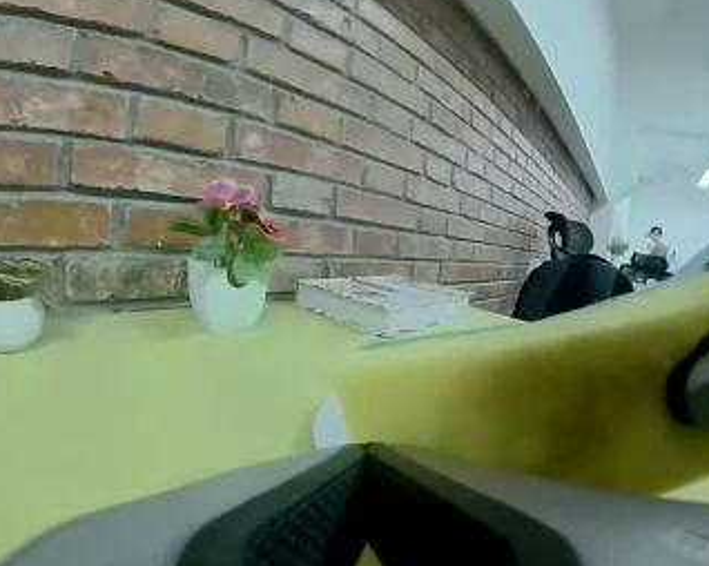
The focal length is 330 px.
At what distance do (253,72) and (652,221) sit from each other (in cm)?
372.7

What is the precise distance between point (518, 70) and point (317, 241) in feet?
2.88

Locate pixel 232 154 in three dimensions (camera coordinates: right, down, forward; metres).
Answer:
(-0.152, -0.161, 0.393)

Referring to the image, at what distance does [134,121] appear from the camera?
0.993 ft

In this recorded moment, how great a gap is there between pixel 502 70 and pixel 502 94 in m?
0.08

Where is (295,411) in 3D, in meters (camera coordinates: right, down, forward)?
(-0.039, 0.085, 0.212)

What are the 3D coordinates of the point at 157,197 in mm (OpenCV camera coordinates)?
(-221, -97, 340)

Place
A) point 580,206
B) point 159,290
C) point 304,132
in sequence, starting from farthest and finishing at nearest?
1. point 580,206
2. point 304,132
3. point 159,290

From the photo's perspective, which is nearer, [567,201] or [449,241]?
[449,241]

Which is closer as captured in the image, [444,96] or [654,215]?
[444,96]

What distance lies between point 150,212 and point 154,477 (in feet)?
0.98

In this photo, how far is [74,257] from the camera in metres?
0.29

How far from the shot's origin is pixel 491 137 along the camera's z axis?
88.0 centimetres

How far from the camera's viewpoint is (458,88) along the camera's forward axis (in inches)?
28.41

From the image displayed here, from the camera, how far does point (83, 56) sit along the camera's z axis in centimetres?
24.6

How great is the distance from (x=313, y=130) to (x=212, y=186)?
225 mm

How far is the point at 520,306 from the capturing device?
82.2cm

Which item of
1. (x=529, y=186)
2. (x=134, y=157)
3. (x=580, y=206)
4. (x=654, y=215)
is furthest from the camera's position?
(x=654, y=215)

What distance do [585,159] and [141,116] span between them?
1940 mm

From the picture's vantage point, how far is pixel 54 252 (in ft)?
0.89

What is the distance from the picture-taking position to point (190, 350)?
272mm

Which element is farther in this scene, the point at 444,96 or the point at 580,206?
the point at 580,206

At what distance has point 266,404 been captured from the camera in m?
0.21
